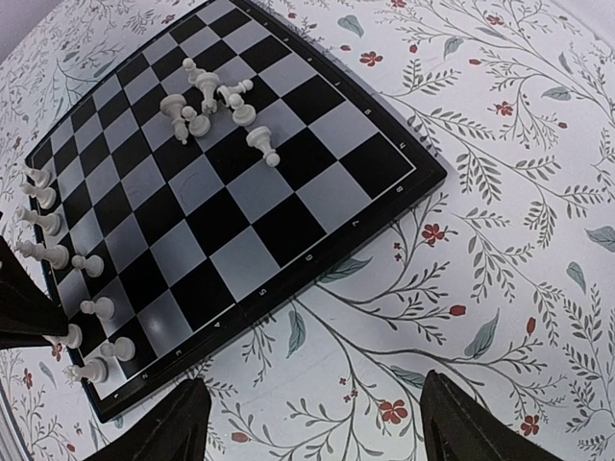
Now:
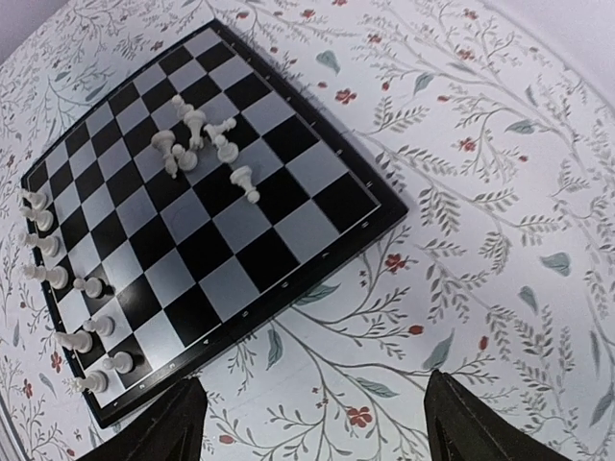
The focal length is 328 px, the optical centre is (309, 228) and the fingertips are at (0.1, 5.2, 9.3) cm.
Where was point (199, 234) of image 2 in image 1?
[211, 203]
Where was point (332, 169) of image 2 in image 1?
[361, 130]
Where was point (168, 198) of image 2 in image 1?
[178, 166]
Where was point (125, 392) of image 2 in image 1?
[126, 382]
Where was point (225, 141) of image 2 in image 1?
[241, 101]
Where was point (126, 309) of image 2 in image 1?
[129, 289]
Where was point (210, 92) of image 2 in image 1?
[225, 56]
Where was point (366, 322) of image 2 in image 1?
[402, 301]
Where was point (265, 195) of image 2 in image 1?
[286, 158]
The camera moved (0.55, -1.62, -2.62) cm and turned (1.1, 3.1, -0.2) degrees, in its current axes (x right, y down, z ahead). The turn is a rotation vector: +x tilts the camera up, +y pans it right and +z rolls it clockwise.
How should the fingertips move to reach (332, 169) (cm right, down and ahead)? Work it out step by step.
Same point in image 1: (361, 130)
Lens distortion: too large to triangulate
Estimated depth: about 22.1 cm
Right of the camera = (x - centre x) * depth / focal length = (332 - 309) * 22.1 / 328 = 1.5 cm
Down from the camera = (y - centre y) * depth / focal length = (169 - 228) * 22.1 / 328 = -4.0 cm
Offset = (right, down, depth) - fingertips = (1.5, -4.0, 22.1) - (0.1, 5.2, 9.3) = (1.4, -9.2, 12.8) cm
Between the fingers? no
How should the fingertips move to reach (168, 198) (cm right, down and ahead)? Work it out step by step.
Same point in image 1: (178, 166)
Lens distortion: too large to triangulate
Estimated depth: about 22.9 cm
Right of the camera: about -10.5 cm
Down from the camera: about -2.2 cm
Offset = (right, down, depth) - fingertips = (-10.5, -2.2, 22.9) - (0.1, 5.2, 9.3) = (-10.6, -7.4, 13.6) cm
Between the fingers? no
